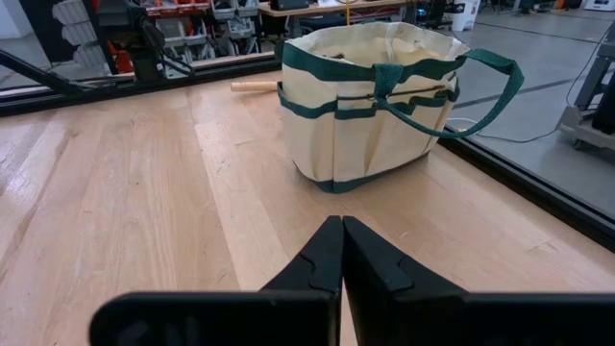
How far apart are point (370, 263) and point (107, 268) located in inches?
11.29

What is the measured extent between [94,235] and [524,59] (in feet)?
14.375

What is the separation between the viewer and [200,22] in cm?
207.6

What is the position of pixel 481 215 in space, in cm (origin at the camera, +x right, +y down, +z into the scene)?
(17.2, 4.1, 30.6)

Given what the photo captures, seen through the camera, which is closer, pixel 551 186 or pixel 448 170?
pixel 551 186

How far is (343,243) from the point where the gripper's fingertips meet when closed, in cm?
2.6

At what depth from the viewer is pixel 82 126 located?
0.523m

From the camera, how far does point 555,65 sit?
324.9 cm

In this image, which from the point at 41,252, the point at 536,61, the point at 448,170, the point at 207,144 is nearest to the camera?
the point at 41,252

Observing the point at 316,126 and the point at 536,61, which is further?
the point at 536,61

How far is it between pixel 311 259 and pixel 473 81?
3.613 meters

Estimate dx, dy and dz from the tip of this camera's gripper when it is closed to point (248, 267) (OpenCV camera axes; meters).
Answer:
(-0.062, 0.061, 0.157)

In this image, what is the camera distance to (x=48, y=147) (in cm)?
46.6

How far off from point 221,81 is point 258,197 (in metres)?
0.431

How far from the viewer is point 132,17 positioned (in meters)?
0.562

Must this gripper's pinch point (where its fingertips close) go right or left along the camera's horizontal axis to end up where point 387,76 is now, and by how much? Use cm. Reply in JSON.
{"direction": "right", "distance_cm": 5.3}

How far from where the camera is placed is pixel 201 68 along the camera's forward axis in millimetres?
713

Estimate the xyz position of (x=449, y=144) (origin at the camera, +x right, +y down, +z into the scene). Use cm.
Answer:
(18.7, -4.0, 41.0)

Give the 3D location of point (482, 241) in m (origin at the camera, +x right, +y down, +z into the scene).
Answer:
(0.158, 0.061, 0.280)

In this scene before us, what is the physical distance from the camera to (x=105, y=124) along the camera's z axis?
523 millimetres

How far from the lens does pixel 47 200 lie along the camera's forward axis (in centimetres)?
35.7

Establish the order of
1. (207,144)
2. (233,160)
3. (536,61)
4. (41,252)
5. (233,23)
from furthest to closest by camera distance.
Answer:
(536,61)
(233,23)
(207,144)
(233,160)
(41,252)

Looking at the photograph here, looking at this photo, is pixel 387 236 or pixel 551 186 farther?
pixel 551 186

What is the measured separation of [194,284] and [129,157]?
262 mm

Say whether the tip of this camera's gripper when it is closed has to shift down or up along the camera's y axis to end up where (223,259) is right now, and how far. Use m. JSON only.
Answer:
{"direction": "down", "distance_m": 0.057}

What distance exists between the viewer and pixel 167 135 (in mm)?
479

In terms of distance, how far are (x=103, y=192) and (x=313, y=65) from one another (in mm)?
291
